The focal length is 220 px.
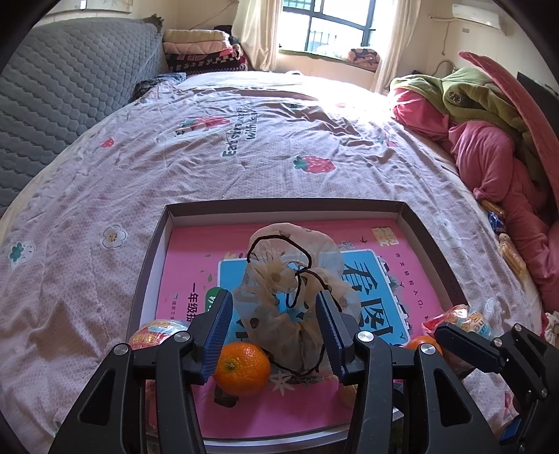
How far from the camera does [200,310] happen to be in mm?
171

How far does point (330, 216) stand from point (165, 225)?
0.189m

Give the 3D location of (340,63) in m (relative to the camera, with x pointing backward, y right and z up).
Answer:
(-1.902, 0.792, 2.158)

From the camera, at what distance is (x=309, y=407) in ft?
0.398

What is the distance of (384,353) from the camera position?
0.065 metres

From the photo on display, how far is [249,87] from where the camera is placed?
67.1 centimetres

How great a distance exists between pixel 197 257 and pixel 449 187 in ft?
1.614

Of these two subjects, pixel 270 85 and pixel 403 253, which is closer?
pixel 403 253

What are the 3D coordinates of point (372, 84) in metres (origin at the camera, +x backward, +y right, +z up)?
(-2.082, 1.261, 2.041)

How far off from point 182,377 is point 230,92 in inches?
31.03

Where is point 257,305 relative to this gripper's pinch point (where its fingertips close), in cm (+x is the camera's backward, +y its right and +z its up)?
(-1.3, -1.3, -1.0)

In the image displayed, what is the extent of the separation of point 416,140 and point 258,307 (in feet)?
2.455

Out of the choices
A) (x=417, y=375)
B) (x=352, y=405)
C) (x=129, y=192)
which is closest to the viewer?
(x=417, y=375)

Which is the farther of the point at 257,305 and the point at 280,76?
the point at 280,76

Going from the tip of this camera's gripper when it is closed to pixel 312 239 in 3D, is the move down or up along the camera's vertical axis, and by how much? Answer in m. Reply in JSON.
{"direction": "up", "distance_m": 0.035}

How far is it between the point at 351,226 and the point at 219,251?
155mm

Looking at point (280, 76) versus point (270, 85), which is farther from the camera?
point (280, 76)

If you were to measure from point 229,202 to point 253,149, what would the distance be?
170mm

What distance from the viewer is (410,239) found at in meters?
0.238

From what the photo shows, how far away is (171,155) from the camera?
0.320m

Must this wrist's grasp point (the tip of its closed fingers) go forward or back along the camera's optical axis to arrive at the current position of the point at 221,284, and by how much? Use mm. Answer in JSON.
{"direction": "forward", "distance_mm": 60}

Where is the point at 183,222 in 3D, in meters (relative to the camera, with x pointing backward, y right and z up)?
(-0.228, -0.105, 0.019)

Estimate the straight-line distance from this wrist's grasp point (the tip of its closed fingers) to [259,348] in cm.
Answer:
4.1

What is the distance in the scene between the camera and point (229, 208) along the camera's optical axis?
0.231 m

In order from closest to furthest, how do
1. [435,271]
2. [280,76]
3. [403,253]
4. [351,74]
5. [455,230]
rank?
[435,271] < [403,253] < [455,230] < [280,76] < [351,74]

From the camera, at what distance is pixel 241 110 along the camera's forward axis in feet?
1.571

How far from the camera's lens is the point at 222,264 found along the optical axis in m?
0.204
